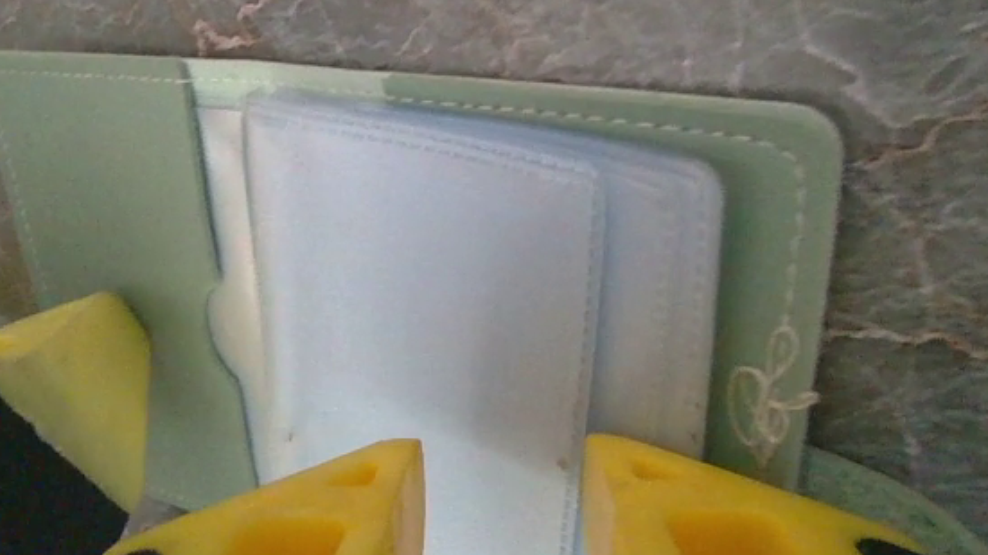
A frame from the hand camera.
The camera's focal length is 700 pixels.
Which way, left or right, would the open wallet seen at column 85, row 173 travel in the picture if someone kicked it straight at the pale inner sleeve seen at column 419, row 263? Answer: Right.
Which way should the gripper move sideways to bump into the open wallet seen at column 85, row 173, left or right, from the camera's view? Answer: Left.
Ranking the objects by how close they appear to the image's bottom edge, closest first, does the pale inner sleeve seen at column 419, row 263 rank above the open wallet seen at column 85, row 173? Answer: Yes.
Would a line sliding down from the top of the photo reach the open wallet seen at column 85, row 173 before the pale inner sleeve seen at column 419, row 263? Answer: Yes.
